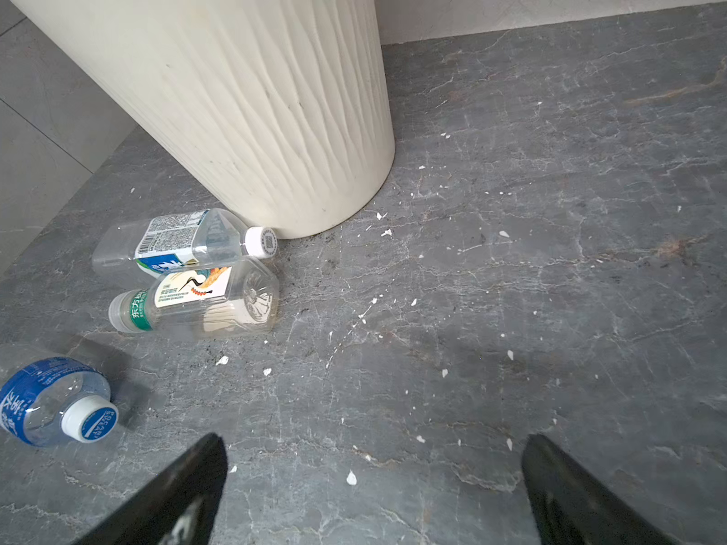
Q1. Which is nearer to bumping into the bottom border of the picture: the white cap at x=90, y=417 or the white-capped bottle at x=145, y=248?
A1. The white cap.

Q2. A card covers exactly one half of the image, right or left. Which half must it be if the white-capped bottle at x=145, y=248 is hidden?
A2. Left.

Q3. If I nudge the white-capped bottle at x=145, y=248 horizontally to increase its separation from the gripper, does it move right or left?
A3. Left.

